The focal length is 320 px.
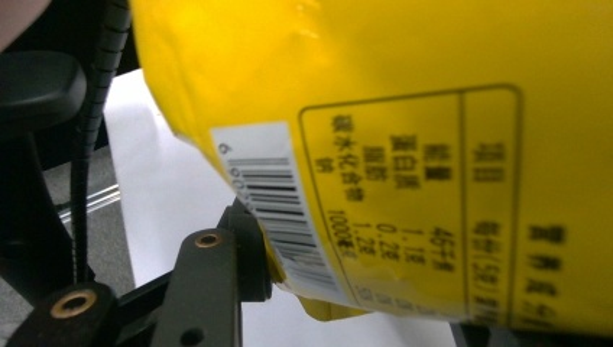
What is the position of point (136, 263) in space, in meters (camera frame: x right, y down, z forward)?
(-0.101, 0.054, 0.186)

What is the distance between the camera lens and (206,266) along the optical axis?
0.235 feet

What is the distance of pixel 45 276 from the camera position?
0.31 meters

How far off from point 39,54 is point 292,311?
0.841 ft

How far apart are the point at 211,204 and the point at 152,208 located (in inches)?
1.64

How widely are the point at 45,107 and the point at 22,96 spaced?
0.047ft

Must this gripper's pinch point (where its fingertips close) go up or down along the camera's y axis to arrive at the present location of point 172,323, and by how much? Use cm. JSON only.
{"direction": "down", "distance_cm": 2.1}

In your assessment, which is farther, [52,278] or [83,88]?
[52,278]

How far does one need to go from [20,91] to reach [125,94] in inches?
4.63

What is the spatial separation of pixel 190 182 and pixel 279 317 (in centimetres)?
11.6

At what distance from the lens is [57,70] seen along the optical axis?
0.22 meters

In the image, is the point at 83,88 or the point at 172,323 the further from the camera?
the point at 83,88

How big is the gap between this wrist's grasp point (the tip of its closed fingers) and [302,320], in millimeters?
78

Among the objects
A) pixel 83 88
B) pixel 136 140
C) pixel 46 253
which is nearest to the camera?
pixel 83 88

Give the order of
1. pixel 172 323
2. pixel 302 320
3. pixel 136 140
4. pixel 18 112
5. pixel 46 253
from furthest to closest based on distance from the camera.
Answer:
1. pixel 46 253
2. pixel 136 140
3. pixel 18 112
4. pixel 302 320
5. pixel 172 323

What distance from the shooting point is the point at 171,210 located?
0.686 ft

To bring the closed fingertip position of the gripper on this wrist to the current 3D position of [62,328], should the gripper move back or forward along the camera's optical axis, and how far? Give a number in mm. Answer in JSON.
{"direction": "back", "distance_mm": 57}

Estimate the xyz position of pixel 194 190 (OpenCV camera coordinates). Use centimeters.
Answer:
(-7.7, 1.2, 21.8)

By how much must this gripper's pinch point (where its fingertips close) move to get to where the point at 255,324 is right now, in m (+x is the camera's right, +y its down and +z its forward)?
(-0.034, 0.068, 0.043)

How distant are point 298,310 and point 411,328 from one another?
2.13 inches

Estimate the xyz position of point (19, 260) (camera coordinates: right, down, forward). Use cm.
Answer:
(-26.3, 8.1, 28.7)

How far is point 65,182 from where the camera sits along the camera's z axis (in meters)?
1.17

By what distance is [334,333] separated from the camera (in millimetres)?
148

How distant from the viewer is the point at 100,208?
107.9cm

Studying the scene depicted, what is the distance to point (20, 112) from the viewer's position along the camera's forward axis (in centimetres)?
18.9

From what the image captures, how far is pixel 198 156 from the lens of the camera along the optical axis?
24.0 centimetres

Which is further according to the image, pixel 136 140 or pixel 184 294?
pixel 136 140
